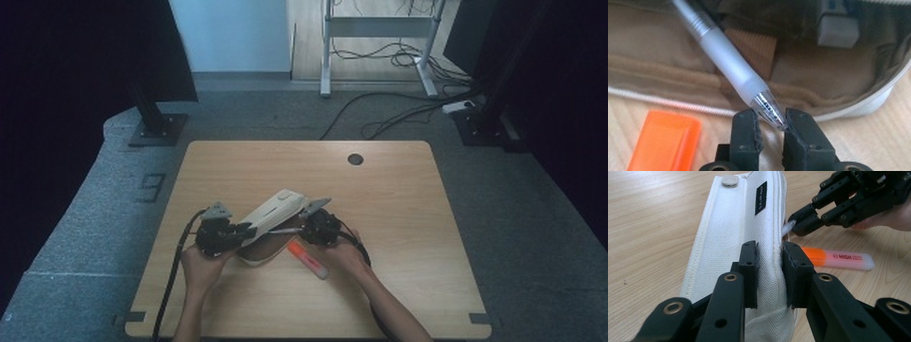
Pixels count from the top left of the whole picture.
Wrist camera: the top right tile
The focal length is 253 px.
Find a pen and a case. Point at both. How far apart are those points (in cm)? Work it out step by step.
Pen: at (735, 70), depth ≈ 10.0 cm
Case: at (875, 99), depth ≈ 11.1 cm
Gap in the image plane ≈ 6.3 cm
Depth gap = 11.1 − 10.0 = 1.1 cm
Total distance = √(gap in the image plane² + depth gap²) = √(6.3² + 1.1²) = 6.4 cm
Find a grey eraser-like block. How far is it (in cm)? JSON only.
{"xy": [838, 30], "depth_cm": 12.2}
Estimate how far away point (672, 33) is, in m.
0.131
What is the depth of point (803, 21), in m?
0.131
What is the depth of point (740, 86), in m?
0.099
